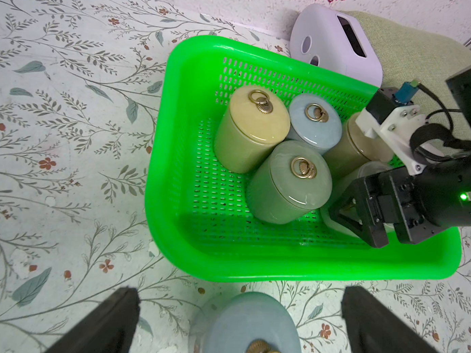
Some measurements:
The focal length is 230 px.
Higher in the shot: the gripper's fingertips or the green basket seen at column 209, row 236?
The green basket seen at column 209, row 236.
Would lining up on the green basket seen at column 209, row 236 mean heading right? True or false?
False.
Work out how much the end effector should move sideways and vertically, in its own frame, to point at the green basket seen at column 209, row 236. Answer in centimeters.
Left: 4.5 centimeters and down: 10.2 centimeters.
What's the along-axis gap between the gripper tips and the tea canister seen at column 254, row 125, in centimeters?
18.4 centimeters.
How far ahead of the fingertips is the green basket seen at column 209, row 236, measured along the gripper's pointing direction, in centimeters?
14.8 centimeters.
